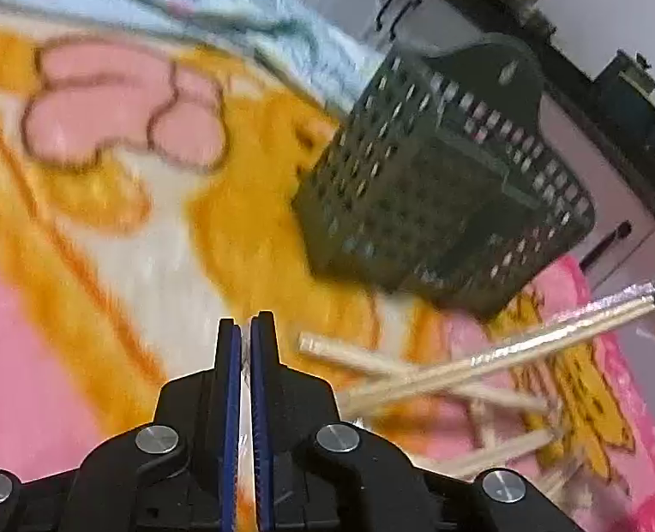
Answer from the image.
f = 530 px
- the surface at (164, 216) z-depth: 253 mm
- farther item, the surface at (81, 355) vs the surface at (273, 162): The surface at (273, 162)
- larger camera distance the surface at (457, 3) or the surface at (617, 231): The surface at (457, 3)
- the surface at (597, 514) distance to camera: 310 mm
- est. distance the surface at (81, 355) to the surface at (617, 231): 702 mm
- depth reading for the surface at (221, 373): 98 mm
